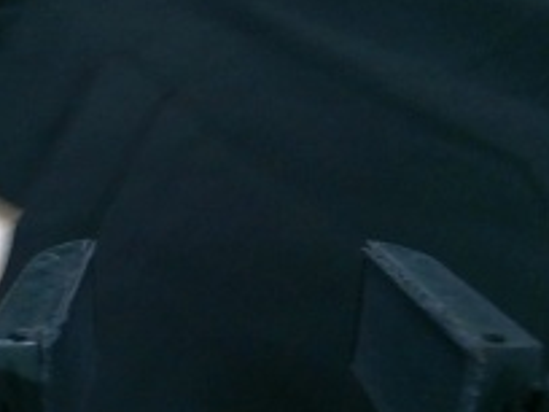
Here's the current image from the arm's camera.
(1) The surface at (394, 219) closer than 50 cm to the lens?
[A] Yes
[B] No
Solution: A
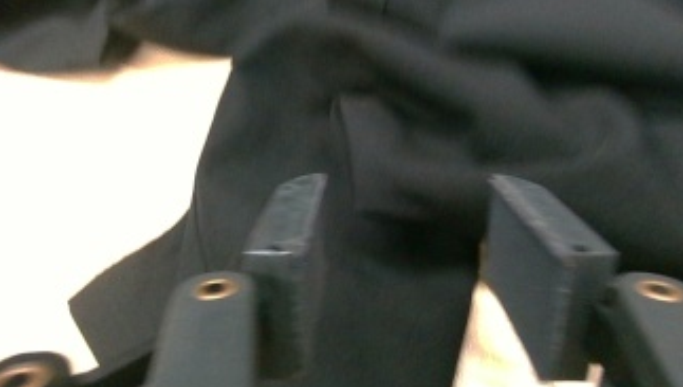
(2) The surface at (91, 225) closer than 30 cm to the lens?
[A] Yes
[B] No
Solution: A
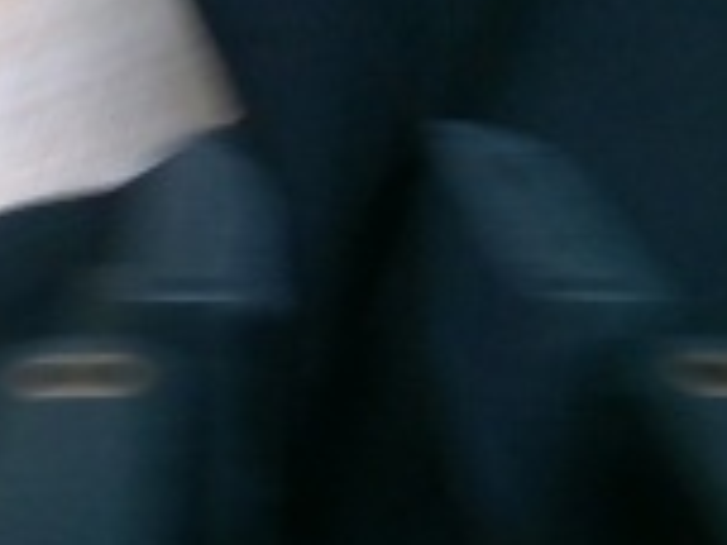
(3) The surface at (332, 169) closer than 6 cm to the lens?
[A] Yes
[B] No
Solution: B
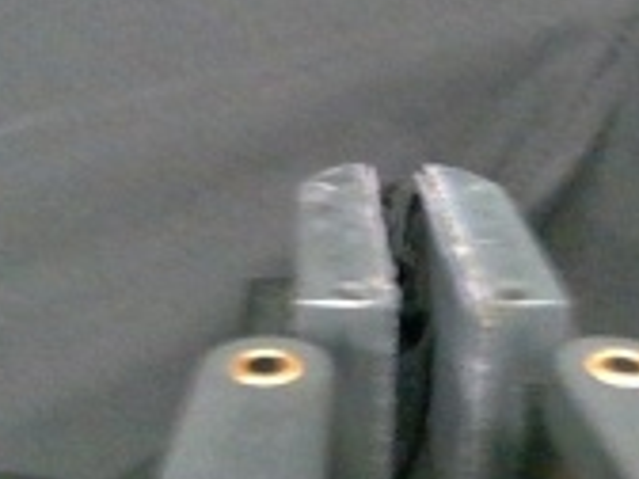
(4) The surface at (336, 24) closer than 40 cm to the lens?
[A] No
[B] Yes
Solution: B
